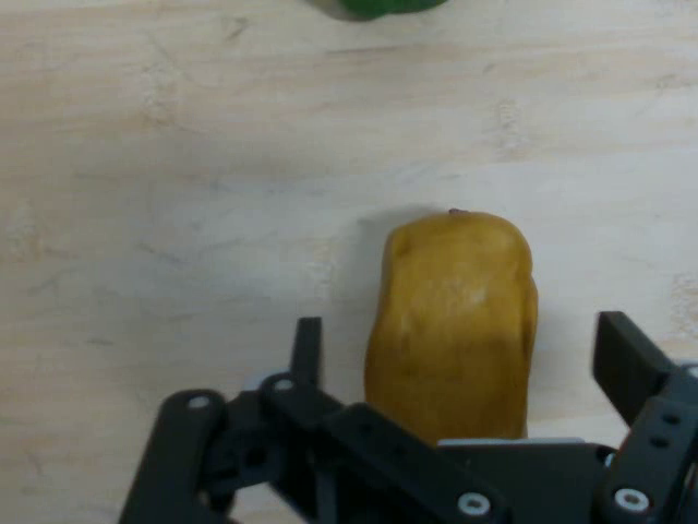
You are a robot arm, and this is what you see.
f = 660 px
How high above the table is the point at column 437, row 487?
Its height is 5.8 inches.
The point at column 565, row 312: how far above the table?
Its height is 0.0 inches.
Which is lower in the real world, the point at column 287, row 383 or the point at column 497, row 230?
It's the point at column 497, row 230.
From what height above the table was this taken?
It's 9.7 inches up.
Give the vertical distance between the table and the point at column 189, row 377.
Its height is 0.0 inches.
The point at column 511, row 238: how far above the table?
Its height is 1.7 inches.
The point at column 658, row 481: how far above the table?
It's 5.8 inches up.
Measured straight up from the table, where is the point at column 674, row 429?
Its height is 5.3 inches.
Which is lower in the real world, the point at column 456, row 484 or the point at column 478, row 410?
The point at column 478, row 410 is lower.
